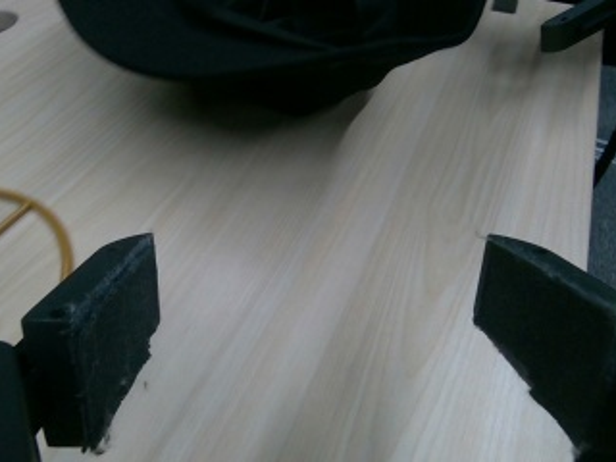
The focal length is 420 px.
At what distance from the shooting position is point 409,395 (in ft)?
0.612

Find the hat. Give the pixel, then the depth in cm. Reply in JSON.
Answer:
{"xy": [278, 37], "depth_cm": 22.3}

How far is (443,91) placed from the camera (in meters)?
0.322

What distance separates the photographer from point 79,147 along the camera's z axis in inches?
10.85

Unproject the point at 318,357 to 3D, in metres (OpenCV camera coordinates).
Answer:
(0.005, 0.059, 0.196)

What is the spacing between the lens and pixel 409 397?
186mm

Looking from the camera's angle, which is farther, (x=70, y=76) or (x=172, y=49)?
(x=70, y=76)

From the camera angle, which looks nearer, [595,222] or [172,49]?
[172,49]

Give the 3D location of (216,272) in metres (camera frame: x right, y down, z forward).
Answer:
(-0.049, 0.022, 0.221)

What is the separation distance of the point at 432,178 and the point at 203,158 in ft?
0.484

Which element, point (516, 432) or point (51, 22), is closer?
point (516, 432)

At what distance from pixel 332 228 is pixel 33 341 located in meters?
0.189

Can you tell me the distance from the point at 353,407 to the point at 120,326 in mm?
133

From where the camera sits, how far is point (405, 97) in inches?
12.45

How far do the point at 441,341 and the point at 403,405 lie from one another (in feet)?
0.121

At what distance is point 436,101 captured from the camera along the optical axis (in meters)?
0.315

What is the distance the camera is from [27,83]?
31.8 centimetres

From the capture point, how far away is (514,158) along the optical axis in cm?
27.9
